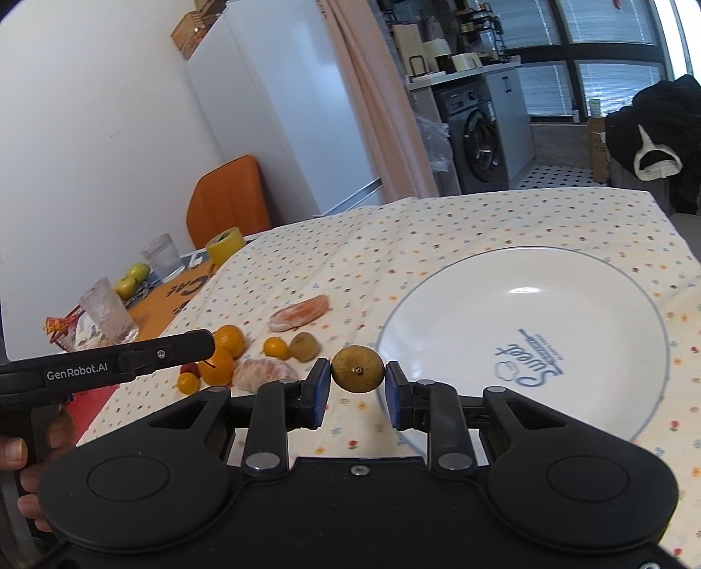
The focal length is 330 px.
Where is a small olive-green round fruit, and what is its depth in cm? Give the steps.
Location: (356, 366)
Endpoints: (357, 345), (357, 392)
Apparent span = 392 - 345 = 47 px
True span ≈ 2.0 cm
Depth = focal length · true span / apparent span = 330 · 2.0 / 47 = 14.0 cm
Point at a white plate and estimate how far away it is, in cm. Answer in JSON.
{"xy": [551, 324], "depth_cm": 22.5}
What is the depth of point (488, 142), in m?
1.713
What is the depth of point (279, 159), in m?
1.039
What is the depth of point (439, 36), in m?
1.939
